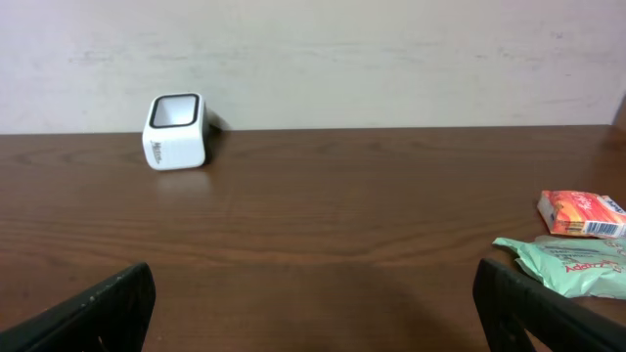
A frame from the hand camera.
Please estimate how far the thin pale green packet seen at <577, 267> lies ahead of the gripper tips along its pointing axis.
approximately 6.3 in
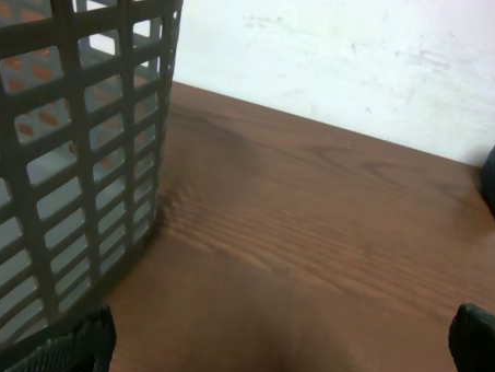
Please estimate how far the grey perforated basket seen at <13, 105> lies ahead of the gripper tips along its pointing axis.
approximately 2.5 in
